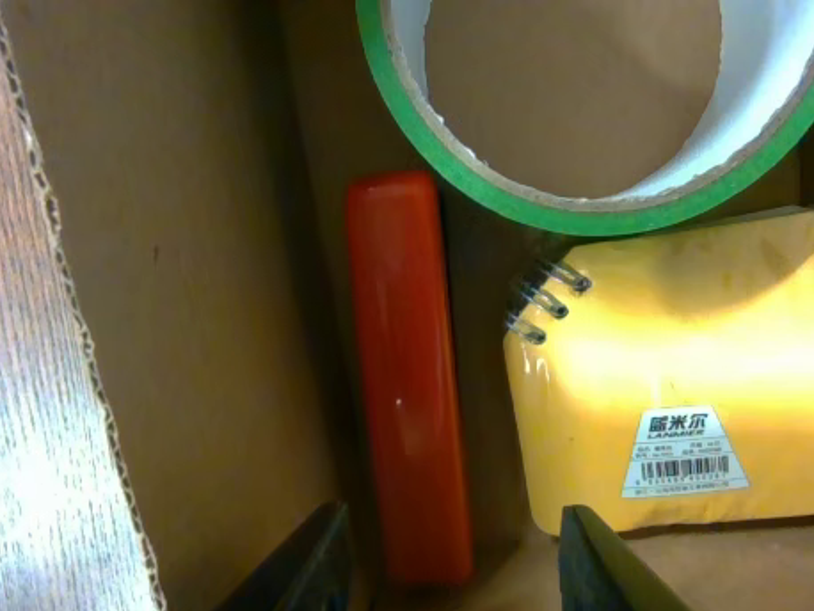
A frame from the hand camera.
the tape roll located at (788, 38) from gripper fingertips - 110 mm
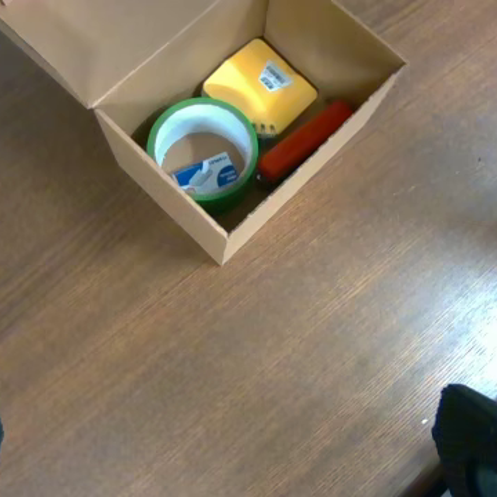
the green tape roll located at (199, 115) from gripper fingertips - 329 mm
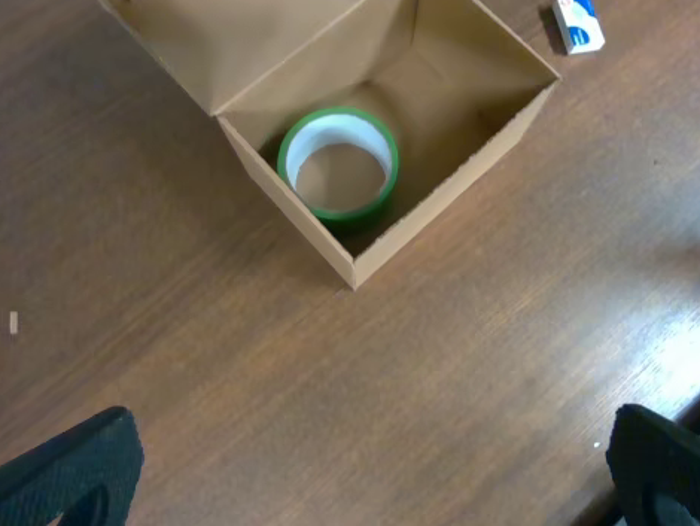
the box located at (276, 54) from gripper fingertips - 293 mm
